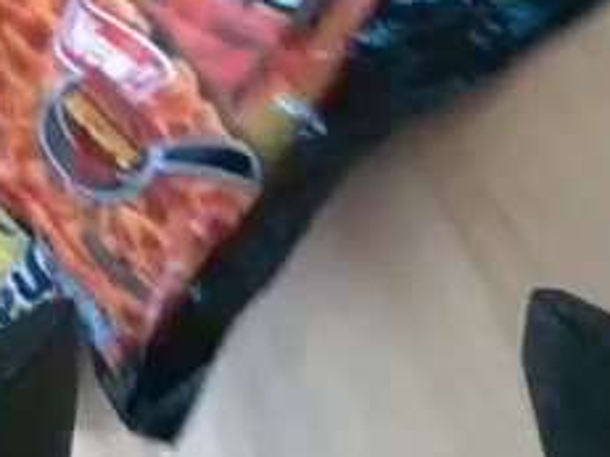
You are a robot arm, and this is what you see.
What distance is pixel (43,114) from the camera at, in cm? Format: JSON
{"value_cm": 15.2}
Distance of pixel (415,112) from the lens, in cm? Format: JSON
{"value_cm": 15.4}
Pixel (355,22) — depth, in cm? Format: JSON
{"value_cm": 13.9}
Which is the far one, pixel (9,294) or pixel (582,27)? Format: JSON
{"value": "pixel (9,294)"}
Is pixel (162,260) more than 20cm from where the picture was taken? Format: JSON
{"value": false}
distance from camera to pixel (521,22), in cm? Format: JSON
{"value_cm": 14.6}
How far is pixel (521,22) located from pixel (415,112), in cm? Format: JSON
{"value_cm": 2.3}
Roughly how far is pixel (43,114) from pixel (9,294) in the actual scene, in cm? Format: JSON
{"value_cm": 6.5}
